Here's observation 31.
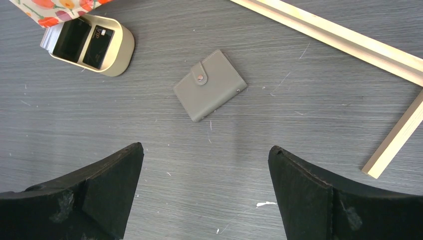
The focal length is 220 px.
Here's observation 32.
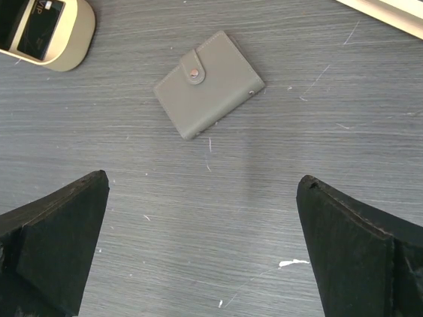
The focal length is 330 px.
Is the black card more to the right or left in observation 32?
left
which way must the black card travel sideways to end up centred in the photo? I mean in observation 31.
right
